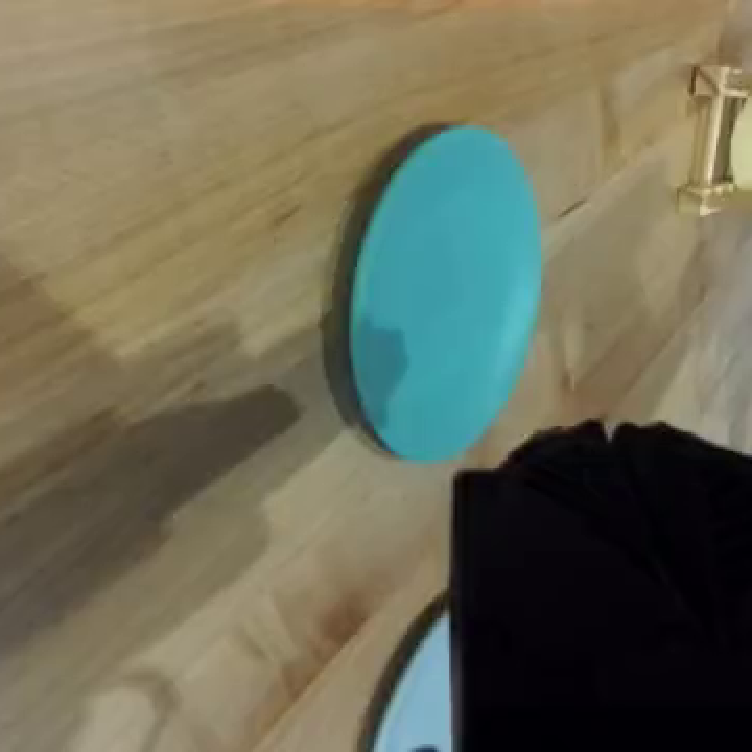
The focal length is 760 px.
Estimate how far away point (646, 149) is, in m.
0.400
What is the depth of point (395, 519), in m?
0.273
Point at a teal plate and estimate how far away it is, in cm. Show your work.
Position in the image: (448, 278)
Edges: (422, 461), (469, 128)
Size in the image = √((469 − 422)² + (461 − 128)²) = 336 px
Physical size ≈ 11.4 cm
Depth = focal length × physical size / size in the image = 760 × 11.4 / 336 = 25.8 cm
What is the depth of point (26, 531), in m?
0.159
